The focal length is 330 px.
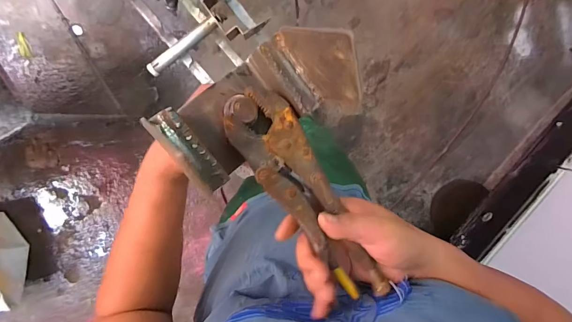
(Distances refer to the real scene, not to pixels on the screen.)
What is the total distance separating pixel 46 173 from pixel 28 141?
0.15 meters

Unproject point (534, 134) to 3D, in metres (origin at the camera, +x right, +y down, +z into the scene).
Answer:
(1.165, -0.124, 1.530)

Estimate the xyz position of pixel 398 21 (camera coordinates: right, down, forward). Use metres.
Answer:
(0.505, -0.623, 1.461)

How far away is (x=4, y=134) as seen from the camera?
721 millimetres

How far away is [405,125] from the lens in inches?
60.18

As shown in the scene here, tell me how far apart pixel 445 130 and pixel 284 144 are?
1463 millimetres

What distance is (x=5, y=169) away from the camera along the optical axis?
1.36 metres

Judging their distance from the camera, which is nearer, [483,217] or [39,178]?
[483,217]

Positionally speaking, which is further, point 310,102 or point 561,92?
point 561,92

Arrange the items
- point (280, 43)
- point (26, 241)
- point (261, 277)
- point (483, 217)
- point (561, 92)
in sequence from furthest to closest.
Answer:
point (561, 92)
point (26, 241)
point (483, 217)
point (261, 277)
point (280, 43)

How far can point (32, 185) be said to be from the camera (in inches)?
55.15

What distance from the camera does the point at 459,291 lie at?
12.48 inches

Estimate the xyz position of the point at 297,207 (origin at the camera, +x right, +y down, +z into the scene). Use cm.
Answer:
(1.0, 4.3, 29.9)

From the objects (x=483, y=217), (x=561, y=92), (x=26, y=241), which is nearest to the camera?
(x=483, y=217)

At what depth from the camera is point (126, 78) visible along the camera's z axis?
59.11 inches

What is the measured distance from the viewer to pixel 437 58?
1.52 m

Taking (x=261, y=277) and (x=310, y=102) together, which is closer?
(x=310, y=102)

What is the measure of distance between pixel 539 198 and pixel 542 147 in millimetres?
369

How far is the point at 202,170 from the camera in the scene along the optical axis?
26.3cm

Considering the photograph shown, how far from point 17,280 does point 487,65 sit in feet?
7.46

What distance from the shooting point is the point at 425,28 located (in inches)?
59.55

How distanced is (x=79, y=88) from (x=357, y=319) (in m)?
1.51

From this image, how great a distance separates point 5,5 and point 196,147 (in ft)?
5.26
